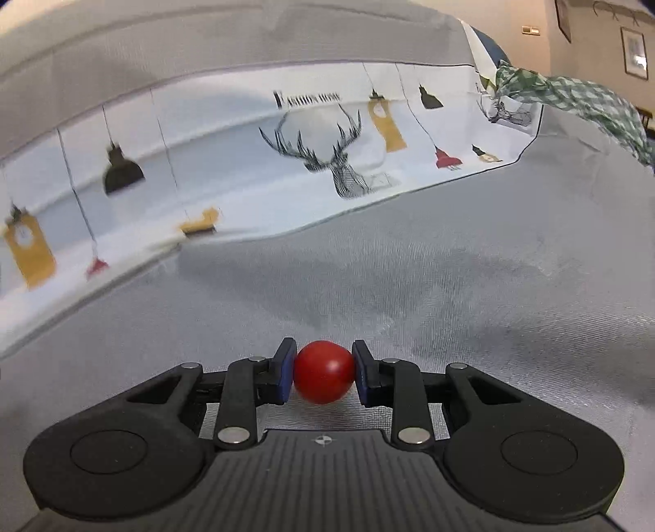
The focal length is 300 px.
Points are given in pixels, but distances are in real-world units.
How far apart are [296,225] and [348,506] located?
12.86 inches

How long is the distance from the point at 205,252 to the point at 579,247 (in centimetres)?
38.9

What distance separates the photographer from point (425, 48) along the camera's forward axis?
0.547 m

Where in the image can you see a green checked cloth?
[572, 93]

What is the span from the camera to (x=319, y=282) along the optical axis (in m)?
0.238

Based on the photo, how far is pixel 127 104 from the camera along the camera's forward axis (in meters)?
0.283

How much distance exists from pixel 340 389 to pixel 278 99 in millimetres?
410

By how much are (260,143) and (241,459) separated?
416mm

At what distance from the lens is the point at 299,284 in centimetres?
23.9

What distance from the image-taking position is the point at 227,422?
0.061 metres

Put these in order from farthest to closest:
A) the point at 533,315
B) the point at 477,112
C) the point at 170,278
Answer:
the point at 477,112 → the point at 170,278 → the point at 533,315

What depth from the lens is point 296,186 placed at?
1.346 ft

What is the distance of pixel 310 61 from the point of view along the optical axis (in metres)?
0.410

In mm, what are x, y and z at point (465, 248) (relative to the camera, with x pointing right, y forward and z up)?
(103, 208, 19)

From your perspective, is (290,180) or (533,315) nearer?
(533,315)

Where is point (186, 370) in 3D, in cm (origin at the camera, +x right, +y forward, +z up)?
(-4.3, 8.5, -3.0)

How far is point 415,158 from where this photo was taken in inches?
20.39

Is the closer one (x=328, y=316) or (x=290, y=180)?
(x=328, y=316)

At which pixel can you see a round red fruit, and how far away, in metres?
(324, 371), 0.117 metres
